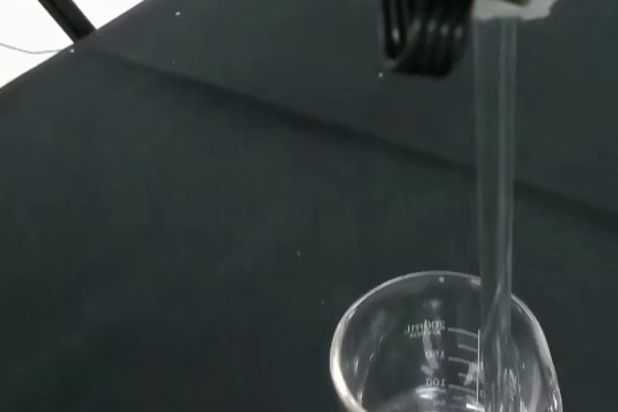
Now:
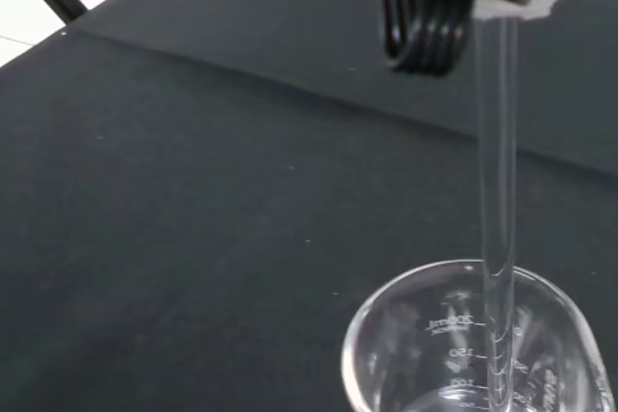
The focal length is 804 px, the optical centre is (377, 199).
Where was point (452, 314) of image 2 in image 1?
[427, 320]
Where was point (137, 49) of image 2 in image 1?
[143, 69]
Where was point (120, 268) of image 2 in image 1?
[124, 274]
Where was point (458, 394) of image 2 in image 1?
[432, 392]
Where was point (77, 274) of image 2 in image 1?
[84, 278]
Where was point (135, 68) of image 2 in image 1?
[140, 86]
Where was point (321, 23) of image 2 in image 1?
[316, 49]
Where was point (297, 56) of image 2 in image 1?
[293, 80]
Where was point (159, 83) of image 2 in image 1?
[162, 102]
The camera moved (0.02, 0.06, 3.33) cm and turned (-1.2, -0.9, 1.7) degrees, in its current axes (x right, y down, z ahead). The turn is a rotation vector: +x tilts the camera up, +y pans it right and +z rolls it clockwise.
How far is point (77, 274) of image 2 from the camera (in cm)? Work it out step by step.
Match in image 1: (84, 278)
Lens distortion: small
Without the rotation = (84, 278) rotated by (1.2, 0.9, -1.7) degrees = (101, 269)
Parallax in x = 101 - 77 = 24 px
Pixels from centre = 101 - 377 = -276 px
Depth = (focal length · move right - pixels from centre · move ahead) / parallax = (804 · 0.02 - (-276) · 3.33) / 24 = (16.08 - (-919.08)) / 24 = 935.16 / 24 = 39.0 cm
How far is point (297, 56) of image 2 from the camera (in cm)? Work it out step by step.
Match in image 1: (293, 80)
Lens distortion: small
Without the rotation = (293, 80) rotated by (1.2, 0.9, -1.7) degrees = (302, 65)
Parallax in y = 65 - 56 = 9 px, too small to triangulate
Depth by eye ≈ 50.9 cm
